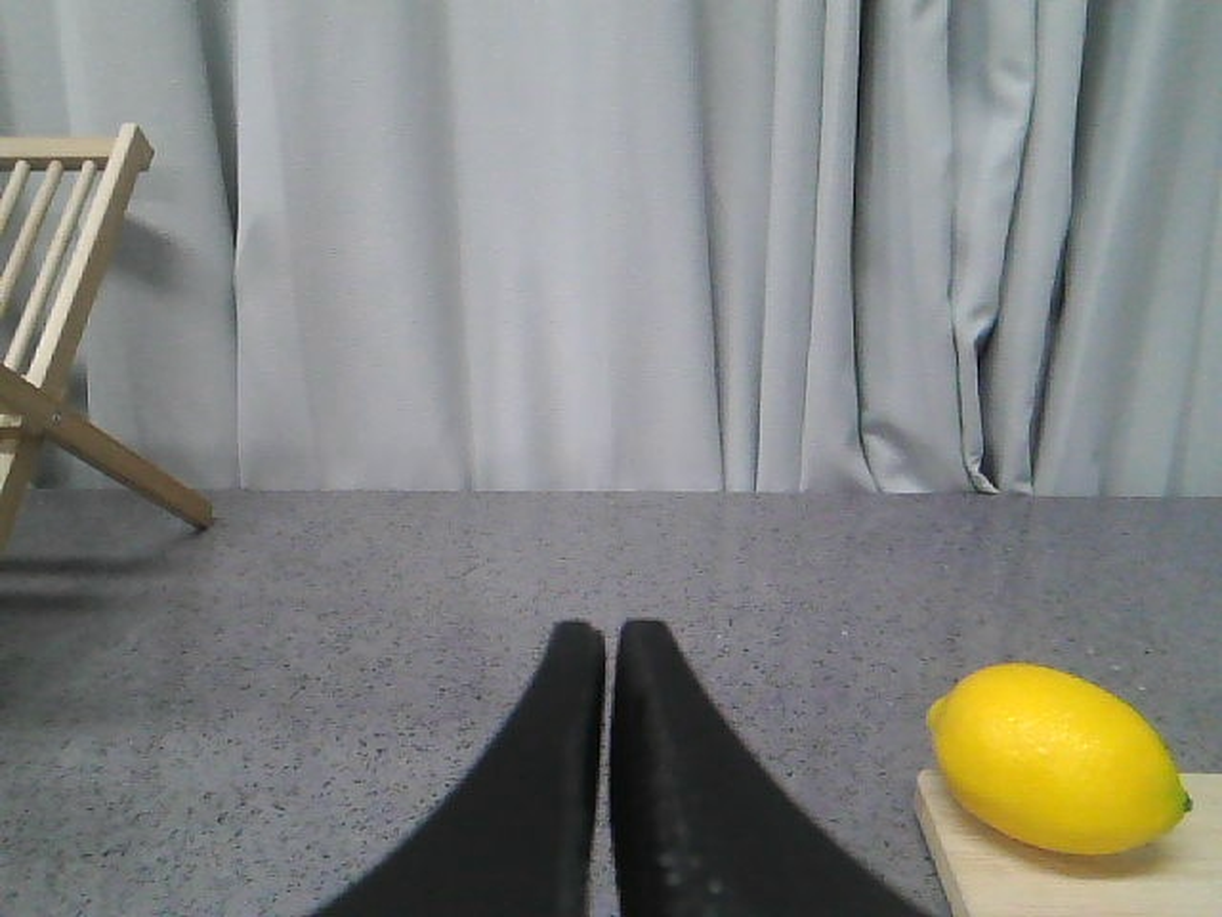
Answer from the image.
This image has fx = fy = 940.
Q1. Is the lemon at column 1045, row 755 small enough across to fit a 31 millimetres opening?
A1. Nope.

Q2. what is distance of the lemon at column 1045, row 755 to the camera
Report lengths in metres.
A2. About 0.341 metres.

